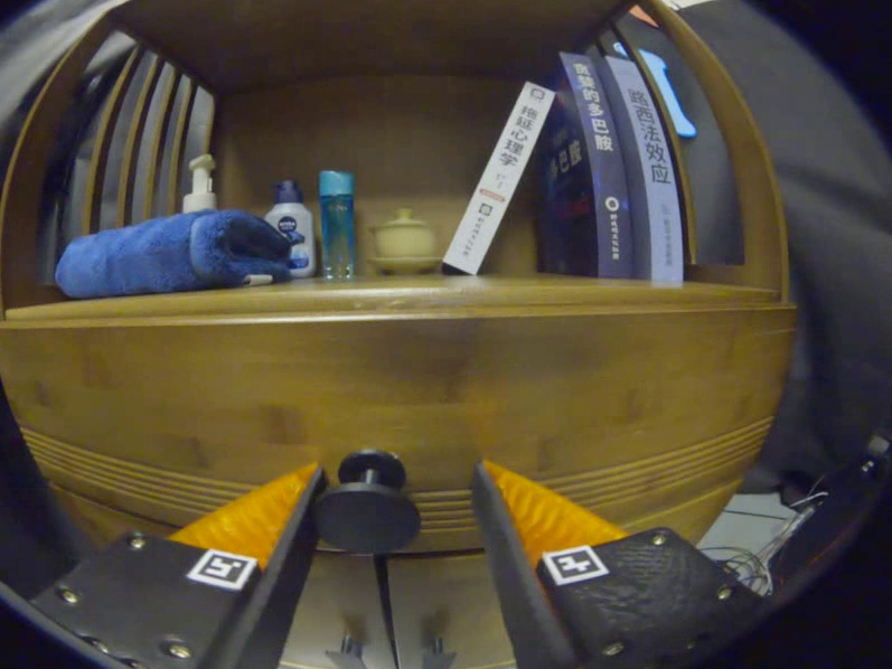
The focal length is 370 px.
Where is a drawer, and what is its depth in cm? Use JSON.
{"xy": [394, 407], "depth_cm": 14.1}
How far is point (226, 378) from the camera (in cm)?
13.8
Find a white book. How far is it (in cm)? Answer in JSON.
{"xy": [500, 178], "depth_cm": 30.5}
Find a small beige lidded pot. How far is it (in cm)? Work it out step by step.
Pixel: (405, 239)
Endpoints: (374, 243), (436, 240)
Size in the image = sqrt((436 - 374)**2 + (243 - 240)**2) = 62 px
Actual size ~ 6.7 cm
Distance = focal length * actual size / size in the image = 370 * 6.7 / 62 = 40.0 cm
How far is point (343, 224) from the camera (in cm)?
40.4
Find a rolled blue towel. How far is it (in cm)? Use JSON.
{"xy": [169, 250], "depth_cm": 19.2}
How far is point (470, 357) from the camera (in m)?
0.138
